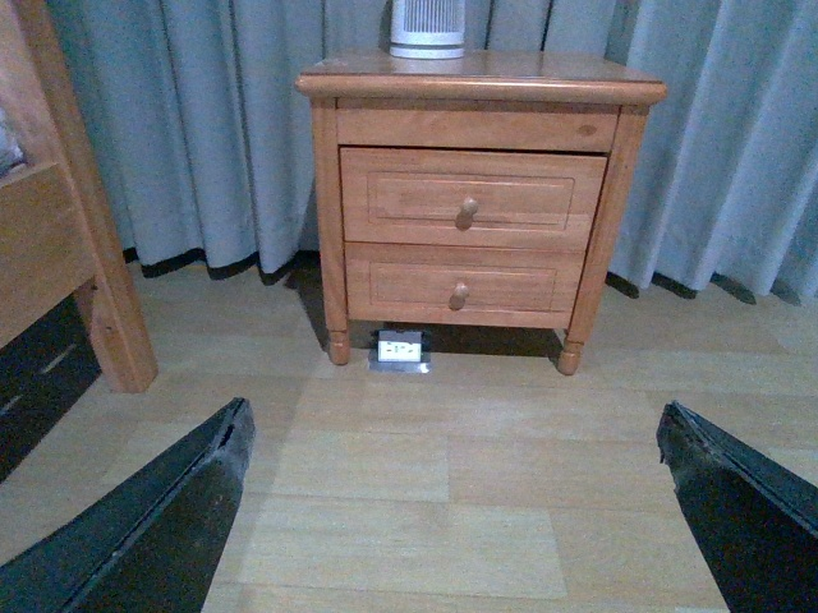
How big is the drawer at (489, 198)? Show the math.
Actual size ~ 36.2 cm
Edge pixels: (342, 192), (596, 204)
Size in the image = sqrt((596 - 342)**2 + (204 - 192)**2) = 254 px
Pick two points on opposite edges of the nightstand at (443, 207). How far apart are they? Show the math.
Actual size ~ 43.3 cm
Edge pixels: (318, 202), (620, 216)
Size in the image = sqrt((620 - 318)**2 + (216 - 202)**2) = 302 px
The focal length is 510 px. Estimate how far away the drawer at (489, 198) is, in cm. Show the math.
Distance from the camera = focal length * actual size / size in the image = 510 * 36.2 / 254 = 72.7 cm
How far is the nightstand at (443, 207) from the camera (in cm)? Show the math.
Distance from the camera = focal length * actual size / size in the image = 510 * 43.3 / 302 = 73.1 cm
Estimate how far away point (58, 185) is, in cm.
64.1
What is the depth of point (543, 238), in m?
0.75
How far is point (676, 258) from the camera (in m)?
1.11
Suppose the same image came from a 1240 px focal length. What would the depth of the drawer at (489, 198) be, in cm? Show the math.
Distance from the camera = focal length * actual size / size in the image = 1240 * 36.2 / 254 = 176.7 cm
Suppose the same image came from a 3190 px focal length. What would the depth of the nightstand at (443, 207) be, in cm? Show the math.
Distance from the camera = focal length * actual size / size in the image = 3190 * 43.3 / 302 = 457.4 cm
